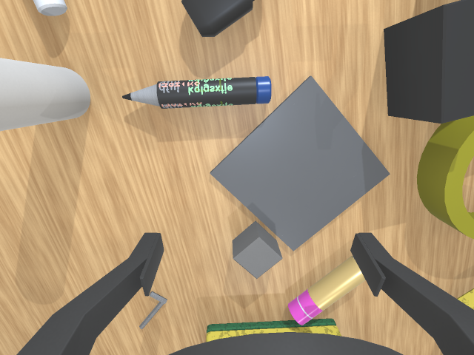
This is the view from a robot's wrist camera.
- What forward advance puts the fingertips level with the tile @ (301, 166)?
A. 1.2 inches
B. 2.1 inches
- B. 2.1 inches
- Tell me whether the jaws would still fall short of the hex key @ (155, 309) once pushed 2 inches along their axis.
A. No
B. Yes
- A. No
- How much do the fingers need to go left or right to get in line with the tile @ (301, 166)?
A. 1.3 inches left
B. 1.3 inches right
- B. 1.3 inches right
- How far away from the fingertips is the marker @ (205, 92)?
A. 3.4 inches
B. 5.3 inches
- A. 3.4 inches
